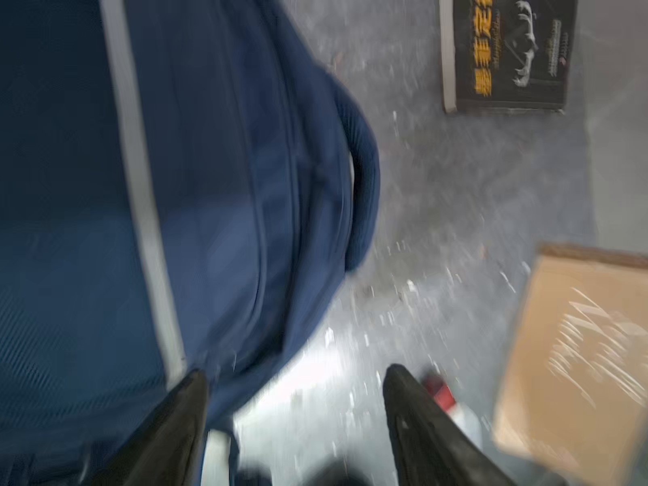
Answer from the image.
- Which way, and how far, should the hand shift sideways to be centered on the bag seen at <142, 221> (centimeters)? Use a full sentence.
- Laterally, the bag seen at <142, 221> lies away from the gripper tips by 8.1 cm left.
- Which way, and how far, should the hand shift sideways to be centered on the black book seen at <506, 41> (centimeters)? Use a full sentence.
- Laterally, the black book seen at <506, 41> lies away from the gripper tips by 26.0 cm right.
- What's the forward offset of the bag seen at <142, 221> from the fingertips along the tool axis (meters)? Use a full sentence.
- Measured along the approach axis, the fingertips are short of the bag seen at <142, 221> by 0.071 m.
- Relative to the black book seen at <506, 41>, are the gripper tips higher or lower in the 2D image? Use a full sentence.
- The gripper tips are lower in the 2D image.
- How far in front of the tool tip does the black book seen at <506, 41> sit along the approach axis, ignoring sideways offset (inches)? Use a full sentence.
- The along-axis distance from the fingertips to the black book seen at <506, 41> works out to 12.9 in.
